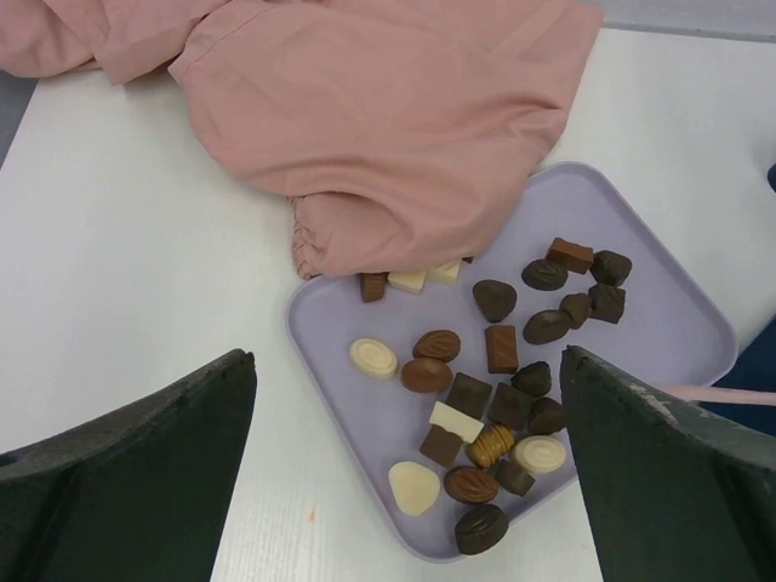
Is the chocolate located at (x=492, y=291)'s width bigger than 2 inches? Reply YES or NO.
NO
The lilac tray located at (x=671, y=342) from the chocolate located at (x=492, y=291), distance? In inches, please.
Best guess: 6.0 inches.
